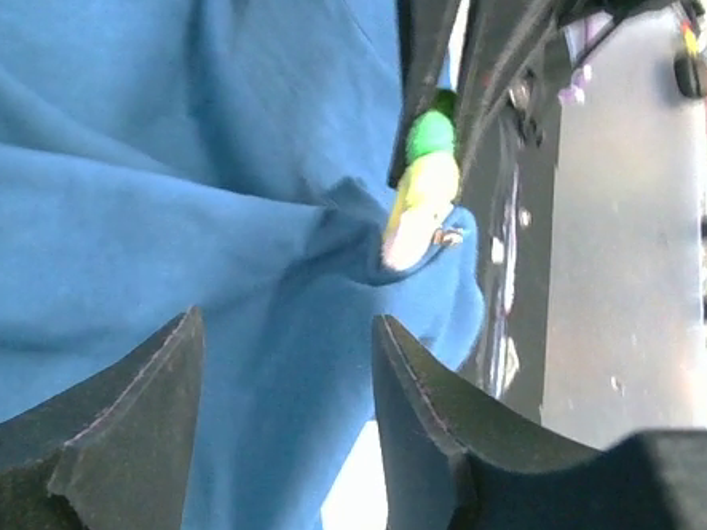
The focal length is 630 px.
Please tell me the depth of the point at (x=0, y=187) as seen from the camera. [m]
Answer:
0.188 m
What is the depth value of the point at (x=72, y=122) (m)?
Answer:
0.218 m
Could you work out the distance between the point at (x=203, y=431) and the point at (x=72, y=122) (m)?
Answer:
0.123 m
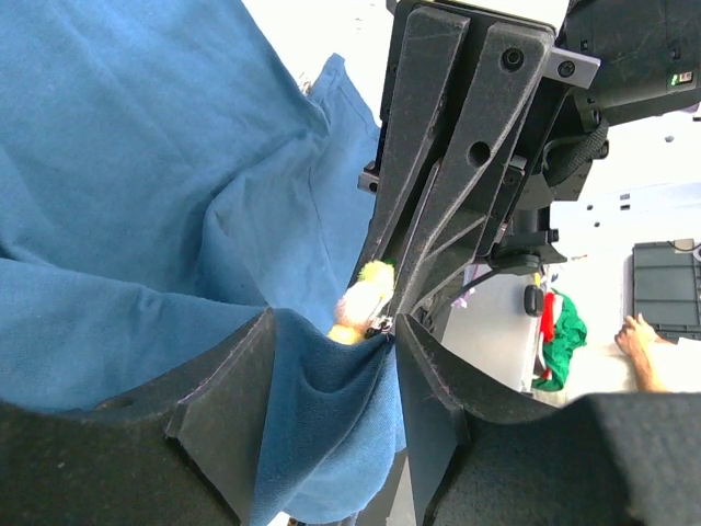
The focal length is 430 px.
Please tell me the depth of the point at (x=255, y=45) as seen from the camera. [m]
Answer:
0.297 m
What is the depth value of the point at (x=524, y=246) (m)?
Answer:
0.460 m
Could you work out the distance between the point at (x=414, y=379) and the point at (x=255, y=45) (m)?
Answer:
0.280 m
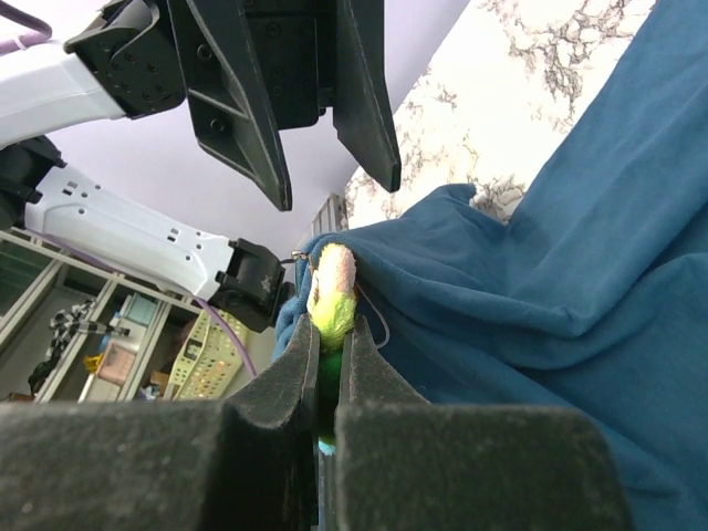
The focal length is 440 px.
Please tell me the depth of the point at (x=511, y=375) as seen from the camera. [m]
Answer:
0.200 m
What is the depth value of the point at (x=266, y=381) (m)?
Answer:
0.089 m
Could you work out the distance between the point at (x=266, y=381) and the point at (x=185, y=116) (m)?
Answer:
0.697 m
